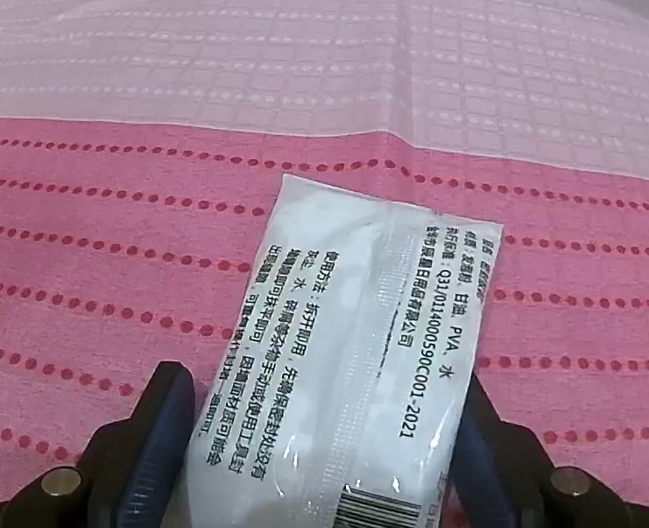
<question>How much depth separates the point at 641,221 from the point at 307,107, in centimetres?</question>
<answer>2.6 centimeters</answer>
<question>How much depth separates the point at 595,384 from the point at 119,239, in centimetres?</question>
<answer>2.3 centimeters</answer>
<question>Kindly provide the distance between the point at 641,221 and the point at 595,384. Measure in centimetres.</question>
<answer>6.7 centimeters</answer>
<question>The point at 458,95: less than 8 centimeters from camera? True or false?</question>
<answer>false</answer>
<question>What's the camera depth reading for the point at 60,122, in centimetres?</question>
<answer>18.2 centimeters</answer>
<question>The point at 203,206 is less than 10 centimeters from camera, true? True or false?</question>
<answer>false</answer>
